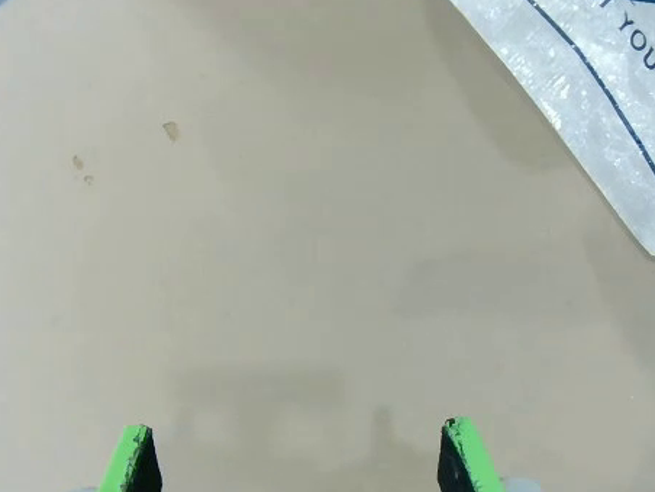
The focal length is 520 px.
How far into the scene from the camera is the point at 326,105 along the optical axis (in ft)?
0.942

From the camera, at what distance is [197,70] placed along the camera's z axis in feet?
0.973

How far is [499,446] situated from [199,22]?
30.2 centimetres

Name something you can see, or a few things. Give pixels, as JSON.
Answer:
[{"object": "bag", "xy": [626, 74]}]

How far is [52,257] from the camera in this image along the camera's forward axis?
278mm

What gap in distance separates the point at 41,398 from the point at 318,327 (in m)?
0.166

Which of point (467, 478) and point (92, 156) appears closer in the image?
point (467, 478)

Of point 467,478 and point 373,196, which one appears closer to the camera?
point 467,478

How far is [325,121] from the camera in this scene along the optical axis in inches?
11.23

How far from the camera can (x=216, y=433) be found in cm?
25.5

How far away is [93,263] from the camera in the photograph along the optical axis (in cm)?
27.6

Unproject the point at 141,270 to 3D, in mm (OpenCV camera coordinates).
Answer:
(-102, 12, 274)

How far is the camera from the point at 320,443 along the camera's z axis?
0.825ft

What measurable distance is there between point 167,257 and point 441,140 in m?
0.162

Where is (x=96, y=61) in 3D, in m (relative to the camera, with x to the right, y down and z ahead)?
(-0.148, -0.122, 0.303)

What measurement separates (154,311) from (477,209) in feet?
0.595

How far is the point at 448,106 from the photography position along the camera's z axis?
0.283m

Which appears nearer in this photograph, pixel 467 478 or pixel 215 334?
pixel 467 478
